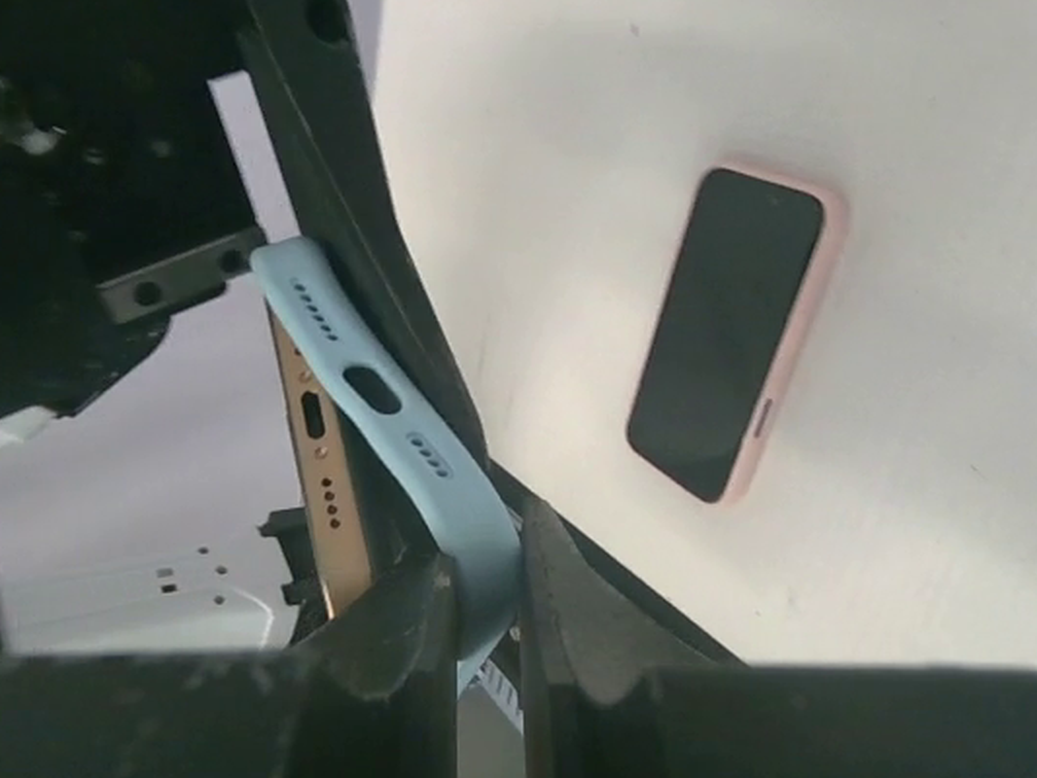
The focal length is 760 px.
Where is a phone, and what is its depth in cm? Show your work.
Location: (761, 244)
Endpoints: (681, 482), (783, 176)
Apparent size = sqrt((783 - 681)^2 + (482 - 176)^2) = 323 px
Real size: about 14.5 cm
Depth = focal length * real size / apparent size = 760 * 14.5 / 323 = 34.1 cm
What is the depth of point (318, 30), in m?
0.14
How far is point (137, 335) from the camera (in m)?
0.17
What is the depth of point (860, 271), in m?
0.30
